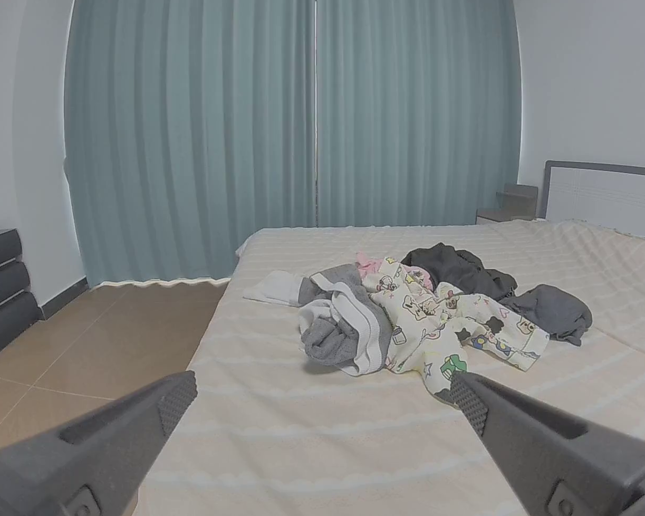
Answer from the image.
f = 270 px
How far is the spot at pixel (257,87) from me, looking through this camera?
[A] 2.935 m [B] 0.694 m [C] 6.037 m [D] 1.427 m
D
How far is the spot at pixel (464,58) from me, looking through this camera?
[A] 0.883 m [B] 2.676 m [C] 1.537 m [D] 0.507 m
C
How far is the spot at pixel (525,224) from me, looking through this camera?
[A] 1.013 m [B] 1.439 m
B
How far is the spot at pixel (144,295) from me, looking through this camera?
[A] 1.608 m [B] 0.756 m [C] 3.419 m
A
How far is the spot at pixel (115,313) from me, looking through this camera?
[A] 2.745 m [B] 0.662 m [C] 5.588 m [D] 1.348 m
D
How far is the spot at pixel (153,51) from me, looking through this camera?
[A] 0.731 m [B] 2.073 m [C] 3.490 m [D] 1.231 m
D
